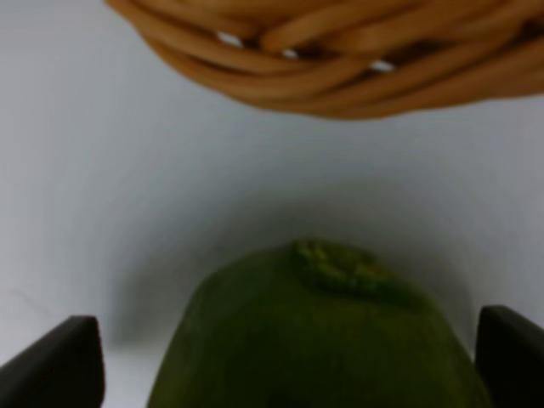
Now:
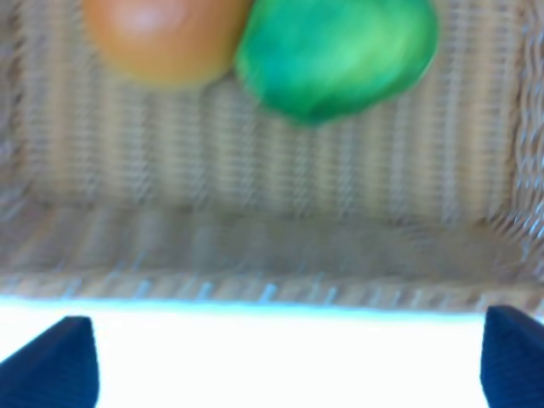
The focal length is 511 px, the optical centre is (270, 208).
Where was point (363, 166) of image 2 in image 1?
out of view
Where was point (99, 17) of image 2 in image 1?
out of view
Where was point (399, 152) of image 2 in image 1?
out of view
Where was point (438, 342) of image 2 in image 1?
out of view
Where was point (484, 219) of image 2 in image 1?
out of view
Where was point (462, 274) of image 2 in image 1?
out of view
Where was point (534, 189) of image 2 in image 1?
out of view
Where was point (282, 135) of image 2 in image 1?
out of view
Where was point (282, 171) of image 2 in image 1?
out of view
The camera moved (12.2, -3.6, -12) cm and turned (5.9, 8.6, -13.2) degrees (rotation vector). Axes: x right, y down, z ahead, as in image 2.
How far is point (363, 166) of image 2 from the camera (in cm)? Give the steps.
In image 1: out of view, so can't triangulate
Depth by eye ≈ 25.8 cm
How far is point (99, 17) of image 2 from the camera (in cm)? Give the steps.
In image 1: out of view, so can't triangulate
Depth by eye ≈ 19.1 cm
